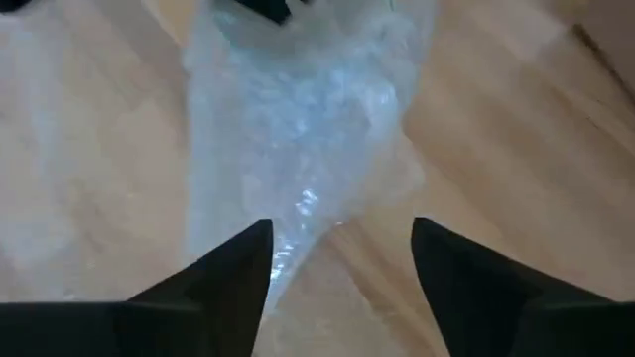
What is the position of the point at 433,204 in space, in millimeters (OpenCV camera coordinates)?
(81, 17, 224)

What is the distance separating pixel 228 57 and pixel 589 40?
308 millimetres

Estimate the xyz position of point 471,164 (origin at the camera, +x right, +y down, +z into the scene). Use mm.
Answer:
(113, -12, 235)

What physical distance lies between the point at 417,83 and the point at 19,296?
30.7 cm

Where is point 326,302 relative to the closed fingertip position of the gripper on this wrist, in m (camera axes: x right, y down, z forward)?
(-0.005, 0.058, 0.092)

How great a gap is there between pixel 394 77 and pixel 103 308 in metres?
0.258

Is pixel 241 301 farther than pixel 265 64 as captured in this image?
No

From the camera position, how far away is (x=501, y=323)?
6.3 centimetres

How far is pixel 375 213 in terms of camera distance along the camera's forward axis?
0.221m

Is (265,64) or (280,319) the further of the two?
(265,64)

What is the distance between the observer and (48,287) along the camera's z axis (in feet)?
0.649

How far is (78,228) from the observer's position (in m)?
0.210

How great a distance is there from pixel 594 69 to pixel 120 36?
0.392 meters

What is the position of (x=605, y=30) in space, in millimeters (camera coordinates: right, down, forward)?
(240, -125, 266)

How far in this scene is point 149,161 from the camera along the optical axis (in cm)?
22.6

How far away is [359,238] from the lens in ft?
0.705

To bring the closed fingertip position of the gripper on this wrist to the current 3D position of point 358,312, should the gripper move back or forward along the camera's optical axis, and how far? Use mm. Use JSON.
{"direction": "forward", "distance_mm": 91}

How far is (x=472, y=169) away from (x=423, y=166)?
0.037m

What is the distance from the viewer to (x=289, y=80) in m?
0.253

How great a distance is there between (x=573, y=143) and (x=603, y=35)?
0.349ft

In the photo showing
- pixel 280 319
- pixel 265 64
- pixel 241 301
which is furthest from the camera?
pixel 265 64

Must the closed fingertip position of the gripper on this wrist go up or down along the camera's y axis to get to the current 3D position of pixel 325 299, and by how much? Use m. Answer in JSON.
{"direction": "down", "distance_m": 0.057}

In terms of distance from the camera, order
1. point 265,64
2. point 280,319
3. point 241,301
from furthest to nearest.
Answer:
point 265,64
point 280,319
point 241,301

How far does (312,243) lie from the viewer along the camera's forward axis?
214 mm

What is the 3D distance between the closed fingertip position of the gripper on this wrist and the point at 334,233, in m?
0.109

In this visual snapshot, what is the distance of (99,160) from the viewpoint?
0.740 feet
